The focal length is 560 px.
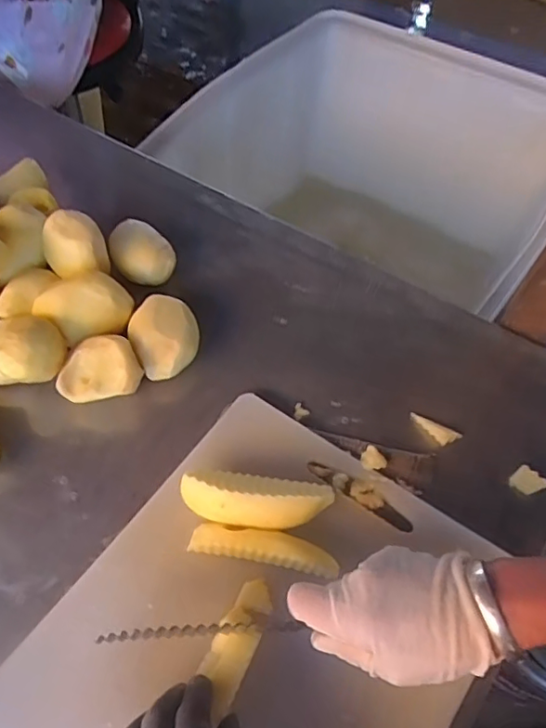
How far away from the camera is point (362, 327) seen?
61.5cm

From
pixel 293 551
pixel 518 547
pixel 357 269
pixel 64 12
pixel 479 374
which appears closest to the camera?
pixel 293 551

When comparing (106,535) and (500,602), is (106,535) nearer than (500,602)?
No

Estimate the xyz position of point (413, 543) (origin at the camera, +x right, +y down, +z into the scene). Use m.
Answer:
(0.115, 0.148, 0.457)

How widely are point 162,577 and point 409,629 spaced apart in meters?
0.197

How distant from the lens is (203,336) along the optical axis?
0.570m

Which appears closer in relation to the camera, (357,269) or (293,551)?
(293,551)

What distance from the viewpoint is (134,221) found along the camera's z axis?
2.061 ft

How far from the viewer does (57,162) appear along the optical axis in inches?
36.02

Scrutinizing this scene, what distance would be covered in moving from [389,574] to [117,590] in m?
0.209

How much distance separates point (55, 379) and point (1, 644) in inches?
8.93

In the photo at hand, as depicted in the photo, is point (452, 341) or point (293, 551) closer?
point (293, 551)

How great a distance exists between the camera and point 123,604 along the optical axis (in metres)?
0.398

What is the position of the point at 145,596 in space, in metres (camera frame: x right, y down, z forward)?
(-0.098, 0.178, 0.404)

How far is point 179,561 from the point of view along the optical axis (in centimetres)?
42.4

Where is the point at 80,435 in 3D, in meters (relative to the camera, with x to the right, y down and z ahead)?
(-0.177, 0.066, 0.498)

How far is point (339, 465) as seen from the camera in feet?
1.616

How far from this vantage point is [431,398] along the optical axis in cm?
55.7

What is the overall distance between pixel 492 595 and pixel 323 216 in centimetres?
128.1

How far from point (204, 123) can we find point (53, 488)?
117.9 cm

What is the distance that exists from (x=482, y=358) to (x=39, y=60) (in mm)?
870

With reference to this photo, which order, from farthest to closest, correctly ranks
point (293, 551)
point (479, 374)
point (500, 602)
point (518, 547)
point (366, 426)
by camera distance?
point (479, 374)
point (366, 426)
point (518, 547)
point (293, 551)
point (500, 602)

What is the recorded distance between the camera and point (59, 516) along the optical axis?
450 mm
